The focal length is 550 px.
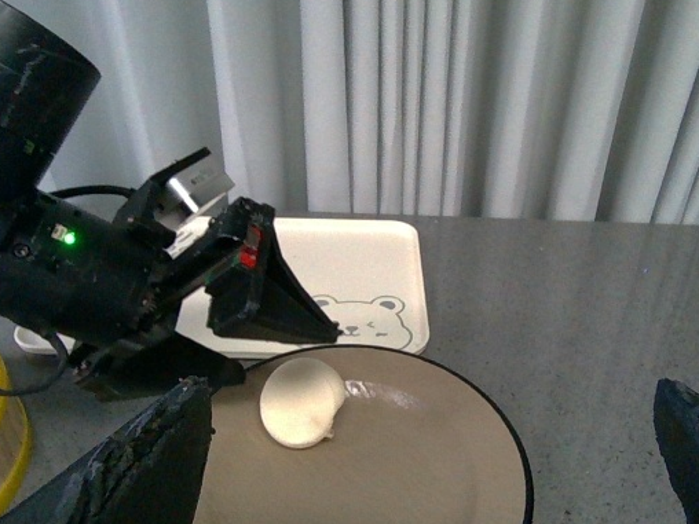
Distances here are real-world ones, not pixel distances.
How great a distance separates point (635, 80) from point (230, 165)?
1.695ft

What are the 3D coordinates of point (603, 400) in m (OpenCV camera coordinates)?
(0.204, 0.111, 0.426)

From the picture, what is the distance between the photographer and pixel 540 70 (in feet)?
2.080

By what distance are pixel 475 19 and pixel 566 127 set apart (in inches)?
7.16

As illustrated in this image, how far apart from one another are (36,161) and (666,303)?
56.8cm

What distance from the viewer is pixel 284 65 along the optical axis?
678 mm

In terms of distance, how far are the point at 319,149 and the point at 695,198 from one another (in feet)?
1.653

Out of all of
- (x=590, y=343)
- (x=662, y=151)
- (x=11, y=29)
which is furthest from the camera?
(x=662, y=151)

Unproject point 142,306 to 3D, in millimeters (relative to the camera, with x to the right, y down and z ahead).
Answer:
(-99, 21, 267)

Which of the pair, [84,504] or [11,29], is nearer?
[84,504]

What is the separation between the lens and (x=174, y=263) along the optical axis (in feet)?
0.929

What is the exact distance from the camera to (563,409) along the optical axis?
0.419 meters

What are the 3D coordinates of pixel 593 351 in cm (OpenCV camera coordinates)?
(22.1, 8.1, 48.2)

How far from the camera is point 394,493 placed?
13.41 inches

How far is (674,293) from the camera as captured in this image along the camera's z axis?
0.571 m

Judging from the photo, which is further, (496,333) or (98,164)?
(98,164)

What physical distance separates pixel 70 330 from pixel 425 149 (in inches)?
20.30

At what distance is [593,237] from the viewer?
69.5cm

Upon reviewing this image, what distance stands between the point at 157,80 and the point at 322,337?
0.493m

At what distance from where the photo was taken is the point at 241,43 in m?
0.637

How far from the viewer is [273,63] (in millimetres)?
669

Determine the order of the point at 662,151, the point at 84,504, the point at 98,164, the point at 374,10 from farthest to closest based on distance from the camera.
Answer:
the point at 98,164 → the point at 662,151 → the point at 374,10 → the point at 84,504

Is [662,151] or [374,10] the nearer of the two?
[374,10]
